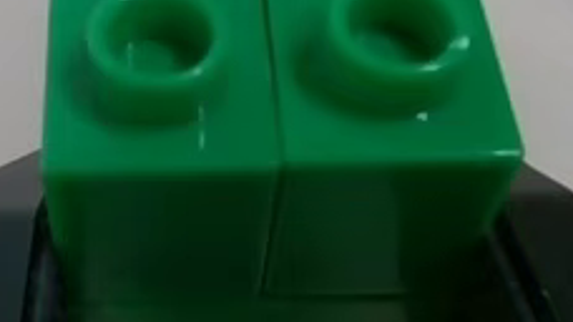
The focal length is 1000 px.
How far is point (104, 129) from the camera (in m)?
0.070
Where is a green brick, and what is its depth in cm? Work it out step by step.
Position in the image: (403, 147)
Endpoints: (274, 64), (495, 56)
Span in the image = sqrt((495 - 274)^2 + (64 - 56)^2) = 221 px
Actual span: about 1.6 cm
Distance = focal length * actual span / span in the image = 1000 * 1.6 / 221 = 7.2 cm
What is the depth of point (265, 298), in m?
0.080
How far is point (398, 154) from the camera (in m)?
0.067
